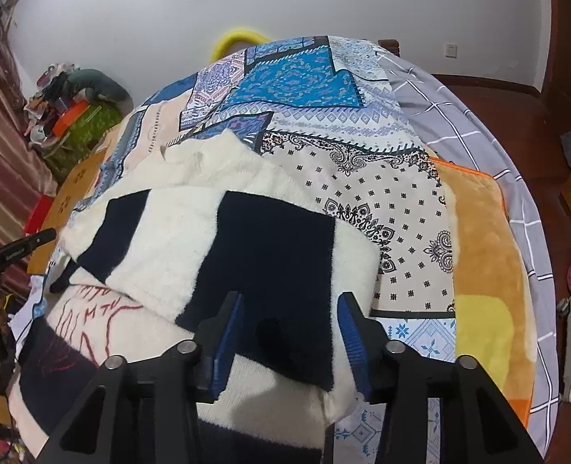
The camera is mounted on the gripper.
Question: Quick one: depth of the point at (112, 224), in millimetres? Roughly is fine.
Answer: 249

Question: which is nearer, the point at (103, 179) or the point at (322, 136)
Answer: point at (322, 136)

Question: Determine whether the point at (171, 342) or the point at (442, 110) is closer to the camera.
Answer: point at (171, 342)

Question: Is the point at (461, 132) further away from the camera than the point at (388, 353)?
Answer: Yes

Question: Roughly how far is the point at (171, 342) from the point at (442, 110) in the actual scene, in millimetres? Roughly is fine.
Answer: 494

